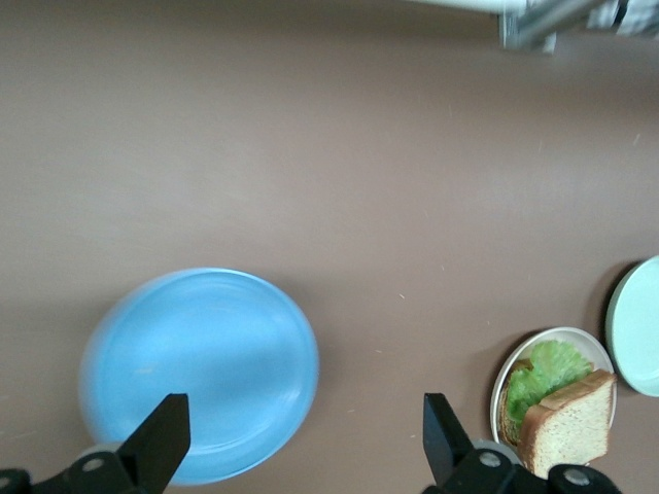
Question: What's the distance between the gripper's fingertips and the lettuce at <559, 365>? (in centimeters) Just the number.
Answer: 43.5

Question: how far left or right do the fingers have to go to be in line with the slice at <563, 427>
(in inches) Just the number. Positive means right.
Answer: 10.3

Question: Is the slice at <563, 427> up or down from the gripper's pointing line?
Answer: down

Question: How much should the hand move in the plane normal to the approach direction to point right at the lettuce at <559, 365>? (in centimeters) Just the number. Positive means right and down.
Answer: (28.6, 10.5)

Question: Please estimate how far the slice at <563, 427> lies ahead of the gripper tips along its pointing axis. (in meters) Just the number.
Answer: 0.254

